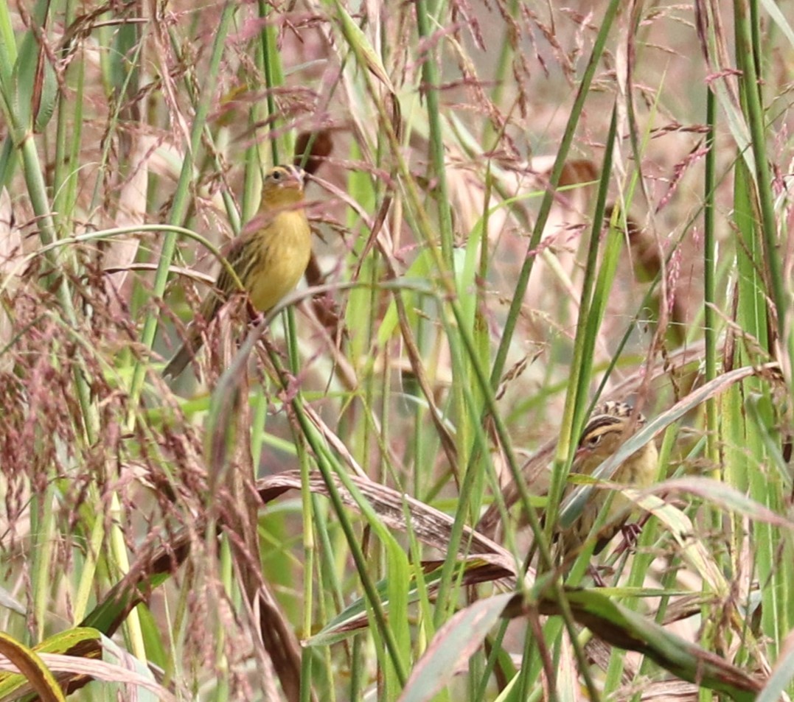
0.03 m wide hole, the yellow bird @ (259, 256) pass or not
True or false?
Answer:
False
